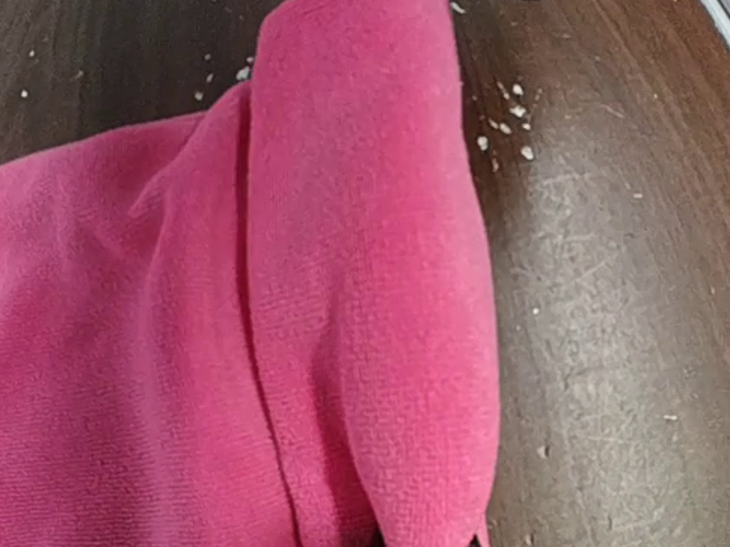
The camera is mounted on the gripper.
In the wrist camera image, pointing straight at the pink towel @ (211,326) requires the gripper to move up.
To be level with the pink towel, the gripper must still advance 0.9 inches.
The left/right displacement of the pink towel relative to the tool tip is 1.8 inches to the left.
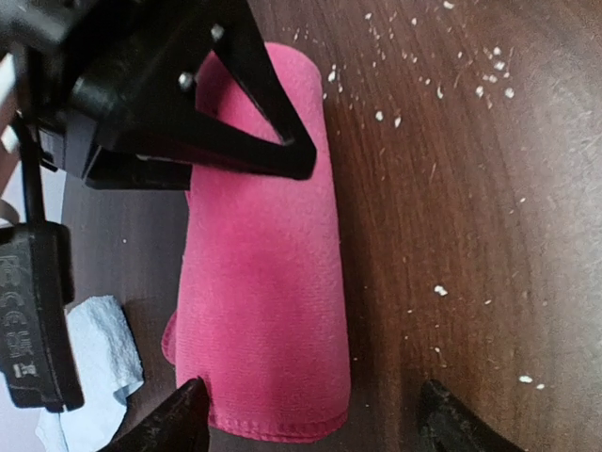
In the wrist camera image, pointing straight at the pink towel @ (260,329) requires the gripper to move up.
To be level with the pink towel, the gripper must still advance 0.5 inches.
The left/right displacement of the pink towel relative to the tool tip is 0.7 inches to the left.
